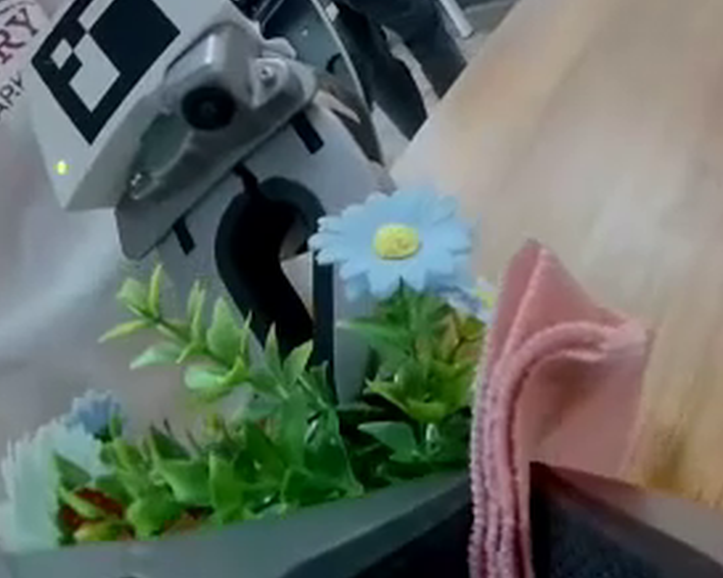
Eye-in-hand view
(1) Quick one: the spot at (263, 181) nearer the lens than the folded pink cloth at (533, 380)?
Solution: nope
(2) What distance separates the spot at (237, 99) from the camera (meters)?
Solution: The spot at (237, 99) sits about 0.152 m away.
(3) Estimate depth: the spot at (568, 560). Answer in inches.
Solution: About 2.8 in.
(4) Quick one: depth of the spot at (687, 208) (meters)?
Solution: Estimated at 0.161 m.
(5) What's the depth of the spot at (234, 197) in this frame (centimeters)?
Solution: The camera is 16.8 cm from the spot at (234, 197).
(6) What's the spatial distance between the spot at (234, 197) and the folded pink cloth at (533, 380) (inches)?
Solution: Roughly 5.3 in in a straight line.
